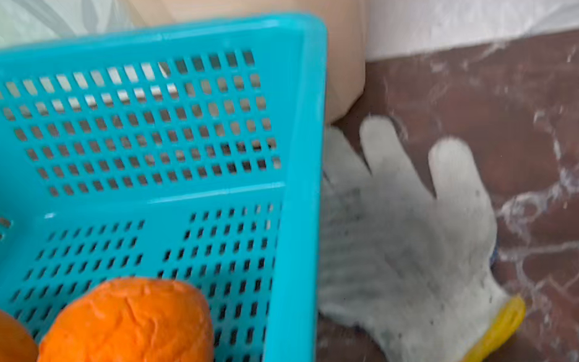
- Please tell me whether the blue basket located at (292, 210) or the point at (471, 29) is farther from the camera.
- The point at (471, 29).
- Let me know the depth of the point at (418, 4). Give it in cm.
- Approximately 42.3 cm.
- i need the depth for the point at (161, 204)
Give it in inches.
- Approximately 13.0 in.
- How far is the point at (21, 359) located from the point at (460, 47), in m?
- Approximately 0.393 m.
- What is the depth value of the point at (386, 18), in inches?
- Approximately 17.1 in.
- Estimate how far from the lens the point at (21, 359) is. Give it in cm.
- Approximately 22.5 cm.
